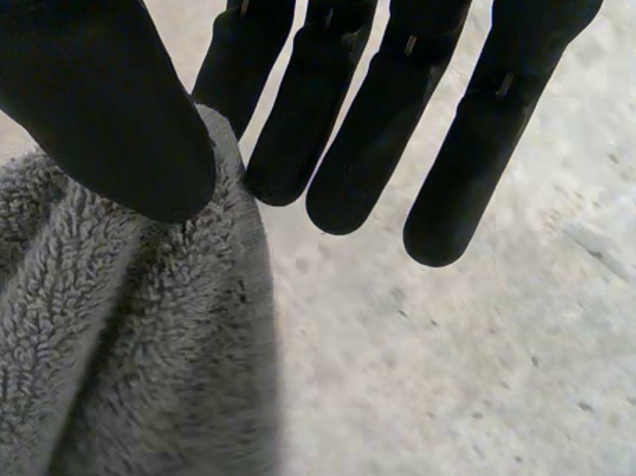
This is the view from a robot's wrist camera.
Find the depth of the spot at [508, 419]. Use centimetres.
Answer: Roughly 53.3 cm.
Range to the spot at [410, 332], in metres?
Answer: I'd estimate 0.568 m.
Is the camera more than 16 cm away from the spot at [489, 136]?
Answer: No.
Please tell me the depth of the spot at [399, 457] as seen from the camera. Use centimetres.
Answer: Around 54.0 cm.
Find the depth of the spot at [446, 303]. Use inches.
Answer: Looks like 22.4 in.
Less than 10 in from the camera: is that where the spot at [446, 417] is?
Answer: No.
